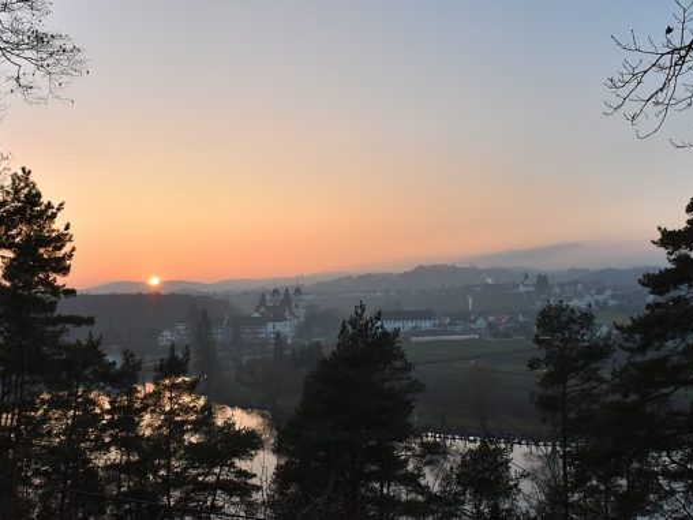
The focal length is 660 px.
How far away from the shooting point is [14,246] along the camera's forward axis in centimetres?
931

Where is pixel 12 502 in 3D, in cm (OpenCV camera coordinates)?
(-370, 270, 746)

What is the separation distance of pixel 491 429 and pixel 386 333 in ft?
111

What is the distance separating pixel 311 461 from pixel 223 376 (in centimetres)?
5656

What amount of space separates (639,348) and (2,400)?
13.1 meters

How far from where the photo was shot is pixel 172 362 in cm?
2017

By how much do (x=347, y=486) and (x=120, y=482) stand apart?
6.46 m

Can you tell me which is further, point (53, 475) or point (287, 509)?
point (53, 475)

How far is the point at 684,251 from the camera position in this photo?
12525 mm

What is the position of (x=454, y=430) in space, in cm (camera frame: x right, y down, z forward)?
(776, 1218, 4712)

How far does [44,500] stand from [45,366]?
29.4 ft

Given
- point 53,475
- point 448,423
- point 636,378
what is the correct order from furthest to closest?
point 448,423
point 53,475
point 636,378

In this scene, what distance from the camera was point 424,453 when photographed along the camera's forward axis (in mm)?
17030

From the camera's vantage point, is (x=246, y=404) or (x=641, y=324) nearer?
(x=641, y=324)

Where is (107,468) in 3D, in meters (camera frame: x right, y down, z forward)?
(-6.21, 5.42, 17.36)

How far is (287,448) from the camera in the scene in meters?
17.6

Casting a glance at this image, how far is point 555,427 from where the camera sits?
18534 mm

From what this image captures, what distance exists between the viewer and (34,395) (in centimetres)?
1606

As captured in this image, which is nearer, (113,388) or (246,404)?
(113,388)

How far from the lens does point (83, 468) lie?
1640 cm

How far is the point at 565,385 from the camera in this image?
18248 mm

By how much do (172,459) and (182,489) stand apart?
87cm

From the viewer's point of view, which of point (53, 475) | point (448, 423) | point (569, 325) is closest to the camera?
point (53, 475)
